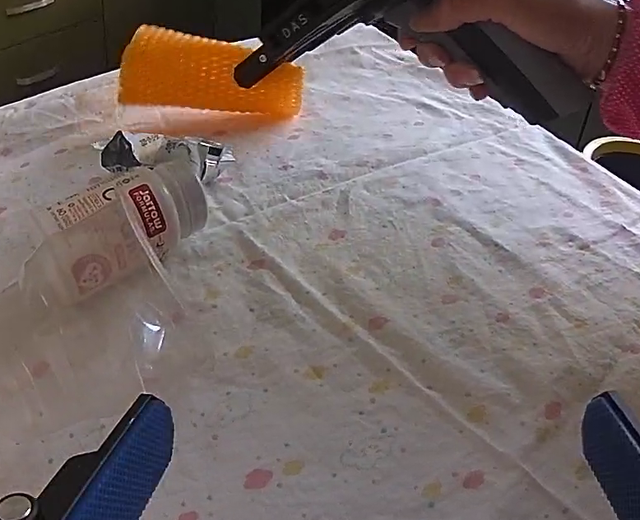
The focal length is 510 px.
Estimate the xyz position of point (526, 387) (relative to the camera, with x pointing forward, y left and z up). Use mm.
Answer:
(199, -87, -55)

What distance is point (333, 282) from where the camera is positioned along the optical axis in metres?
0.246

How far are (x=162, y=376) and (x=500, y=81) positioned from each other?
23.0cm

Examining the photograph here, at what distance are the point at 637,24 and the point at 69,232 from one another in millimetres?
283

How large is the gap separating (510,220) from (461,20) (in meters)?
0.124

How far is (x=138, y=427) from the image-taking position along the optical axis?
97mm

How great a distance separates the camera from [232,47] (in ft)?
1.138

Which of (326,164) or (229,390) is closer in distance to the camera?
(229,390)

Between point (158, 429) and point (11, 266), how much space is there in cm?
19.5

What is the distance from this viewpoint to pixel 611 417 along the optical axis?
0.088 meters

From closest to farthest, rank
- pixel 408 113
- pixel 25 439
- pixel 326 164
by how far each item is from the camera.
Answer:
pixel 25 439
pixel 326 164
pixel 408 113

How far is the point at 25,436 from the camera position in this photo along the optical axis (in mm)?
170

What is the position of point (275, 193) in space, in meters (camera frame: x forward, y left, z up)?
(0.300, 0.026, 0.039)

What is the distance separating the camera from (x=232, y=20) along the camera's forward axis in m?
1.498

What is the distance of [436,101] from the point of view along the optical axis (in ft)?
1.389

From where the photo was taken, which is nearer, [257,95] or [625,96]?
[625,96]

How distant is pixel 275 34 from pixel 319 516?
238 millimetres

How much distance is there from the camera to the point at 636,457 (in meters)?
0.076

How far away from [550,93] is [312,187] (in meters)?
0.151

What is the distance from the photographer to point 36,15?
1162 mm

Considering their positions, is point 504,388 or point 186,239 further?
point 186,239

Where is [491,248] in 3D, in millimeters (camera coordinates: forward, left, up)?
(271, -95, 7)

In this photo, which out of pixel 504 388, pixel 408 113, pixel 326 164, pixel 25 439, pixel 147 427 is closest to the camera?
pixel 147 427
